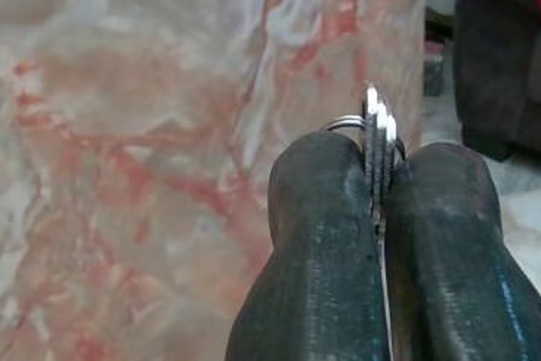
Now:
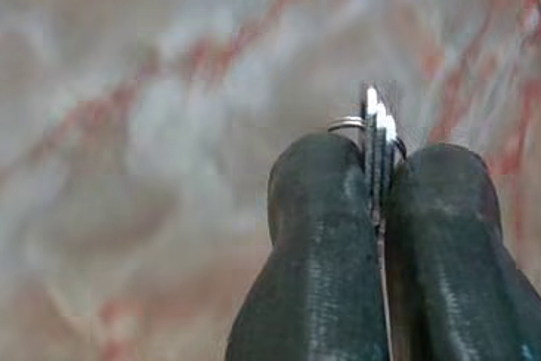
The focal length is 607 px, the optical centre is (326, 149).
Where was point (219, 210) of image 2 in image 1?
[97, 11]
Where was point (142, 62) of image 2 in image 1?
out of view
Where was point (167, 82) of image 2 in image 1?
out of view
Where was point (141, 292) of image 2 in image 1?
[43, 61]
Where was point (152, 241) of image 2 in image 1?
[49, 24]
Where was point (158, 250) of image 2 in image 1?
[54, 32]
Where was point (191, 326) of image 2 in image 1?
[83, 97]
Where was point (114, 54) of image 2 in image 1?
out of view
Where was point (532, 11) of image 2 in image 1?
out of view
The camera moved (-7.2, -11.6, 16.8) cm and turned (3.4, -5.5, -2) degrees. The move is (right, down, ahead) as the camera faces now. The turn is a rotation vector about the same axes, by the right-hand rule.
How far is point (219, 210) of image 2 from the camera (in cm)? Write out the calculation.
In image 1: (97, 11)
Lens distortion: small
Without the rotation = (97, 11) rotated by (-3.4, 5.5, 2) degrees = (168, 45)
Parallax in y = 45 - 210 = -165 px
Pixels from centre = 45 - 149 = -104 px
Depth = (focal length * move down - pixels from centre * move ahead) / parallax = (607 * (-11.6) - (-104) * 16.8) / (-165) = (-7041.2 - (-1747.2)) / (-165) = -5294 / (-165) = 32.1 cm
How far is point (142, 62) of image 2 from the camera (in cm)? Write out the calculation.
In image 1: out of view, so can't triangulate
Estimated depth: about 26.3 cm
